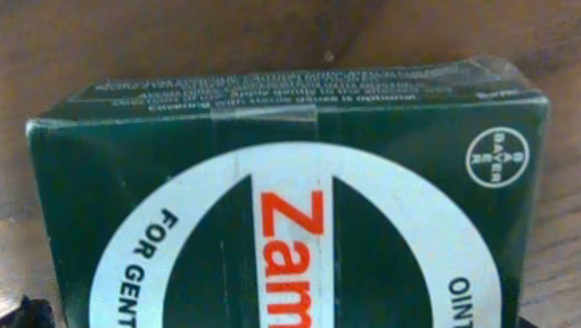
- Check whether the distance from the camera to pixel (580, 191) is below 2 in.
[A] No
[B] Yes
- [A]
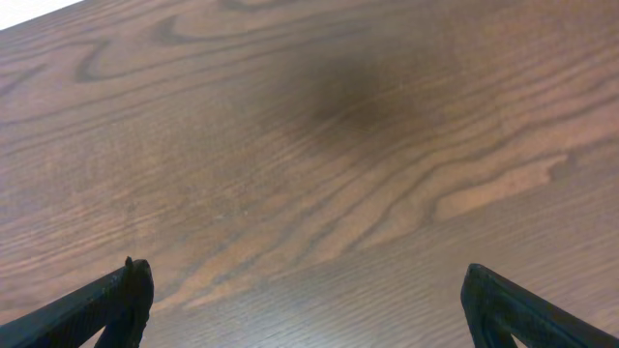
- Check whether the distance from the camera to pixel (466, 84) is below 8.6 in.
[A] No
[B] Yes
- [A]
